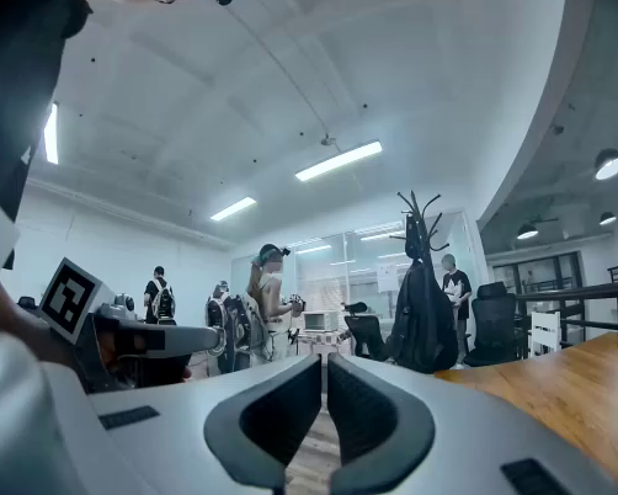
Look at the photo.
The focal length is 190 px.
**Question:** Relative to the camera, is the backpack at pixel (x=421, y=320) nearer than the surface at (x=355, y=124)?
**Answer:** Yes

